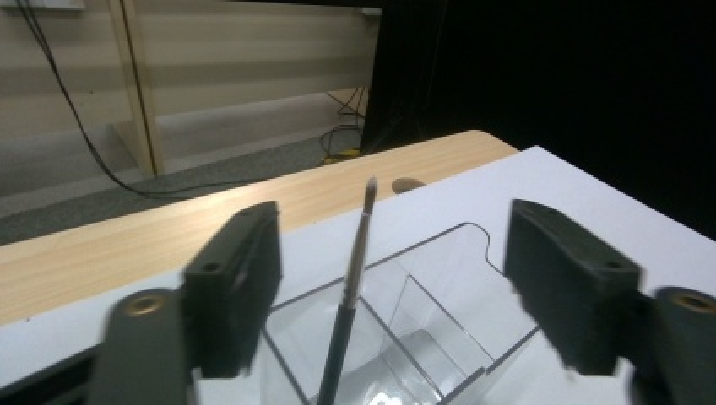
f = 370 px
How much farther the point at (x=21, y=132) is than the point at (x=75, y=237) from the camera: 73cm.
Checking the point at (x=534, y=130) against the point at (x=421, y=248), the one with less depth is the point at (x=421, y=248).
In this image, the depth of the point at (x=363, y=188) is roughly 43cm.
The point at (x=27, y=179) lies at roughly 126cm from the camera.
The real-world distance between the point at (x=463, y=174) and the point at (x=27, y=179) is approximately 152cm.
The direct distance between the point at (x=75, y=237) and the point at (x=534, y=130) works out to 113cm.
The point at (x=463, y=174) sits 45cm from the camera.
